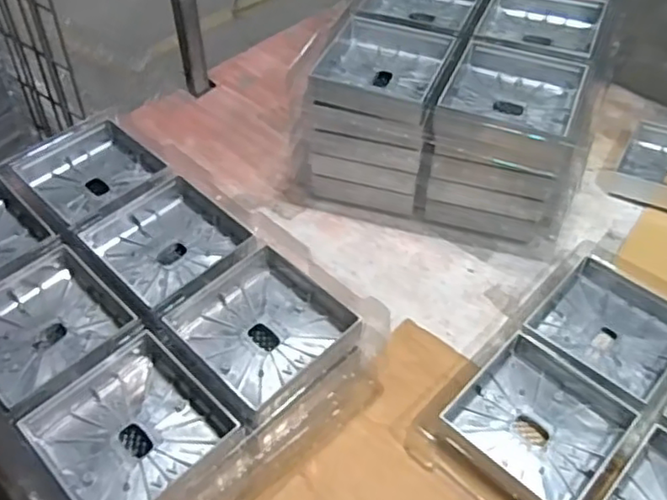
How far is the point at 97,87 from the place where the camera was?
143.2 centimetres

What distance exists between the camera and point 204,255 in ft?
2.28

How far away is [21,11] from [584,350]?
40.12 inches

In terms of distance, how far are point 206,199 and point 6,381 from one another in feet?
0.92

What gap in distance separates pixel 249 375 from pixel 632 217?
567 millimetres

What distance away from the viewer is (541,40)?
85.0 centimetres

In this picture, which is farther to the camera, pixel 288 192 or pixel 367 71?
pixel 288 192

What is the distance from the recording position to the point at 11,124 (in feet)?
4.09

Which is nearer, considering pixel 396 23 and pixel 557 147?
pixel 557 147

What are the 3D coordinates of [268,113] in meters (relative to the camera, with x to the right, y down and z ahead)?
(-0.104, -0.217, 1.036)

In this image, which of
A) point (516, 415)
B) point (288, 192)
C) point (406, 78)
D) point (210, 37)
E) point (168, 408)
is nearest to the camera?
point (168, 408)

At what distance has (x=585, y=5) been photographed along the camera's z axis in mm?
891

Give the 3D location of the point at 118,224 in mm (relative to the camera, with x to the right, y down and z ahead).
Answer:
(-237, -28, 710)

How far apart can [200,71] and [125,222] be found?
400 mm

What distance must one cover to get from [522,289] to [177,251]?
15.88 inches

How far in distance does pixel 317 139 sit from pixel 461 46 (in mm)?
204

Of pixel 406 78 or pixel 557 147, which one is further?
pixel 406 78

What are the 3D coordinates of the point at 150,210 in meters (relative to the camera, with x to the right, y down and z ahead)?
(-0.211, -0.046, 0.743)

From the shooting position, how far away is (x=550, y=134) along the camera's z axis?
74.0 cm

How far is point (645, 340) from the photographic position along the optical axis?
73.9 centimetres

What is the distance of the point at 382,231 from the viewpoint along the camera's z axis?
852 millimetres

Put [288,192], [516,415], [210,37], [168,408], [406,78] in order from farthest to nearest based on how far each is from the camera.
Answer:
[210,37] → [288,192] → [406,78] → [516,415] → [168,408]

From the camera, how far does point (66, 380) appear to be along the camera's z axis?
0.57 meters
